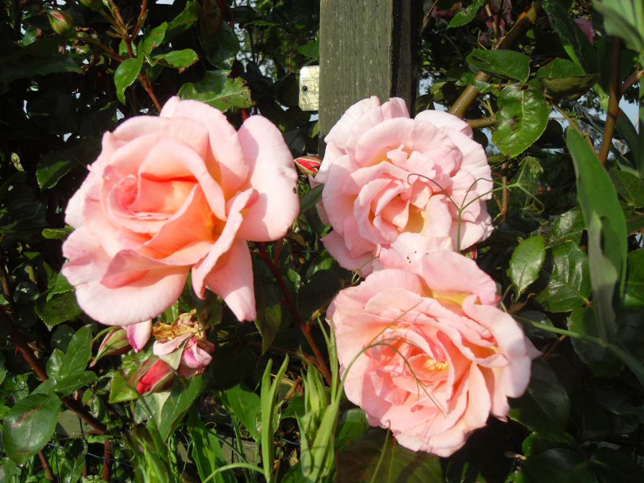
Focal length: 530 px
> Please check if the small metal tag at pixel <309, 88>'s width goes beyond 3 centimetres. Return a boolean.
false
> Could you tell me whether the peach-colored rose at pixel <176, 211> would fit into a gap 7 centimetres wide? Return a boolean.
false
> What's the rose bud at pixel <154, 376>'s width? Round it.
roughly 2 centimetres
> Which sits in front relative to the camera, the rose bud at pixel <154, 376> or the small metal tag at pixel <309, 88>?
the rose bud
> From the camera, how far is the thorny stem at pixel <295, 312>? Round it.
roughly 29 centimetres
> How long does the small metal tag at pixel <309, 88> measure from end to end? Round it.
roughly 4 centimetres
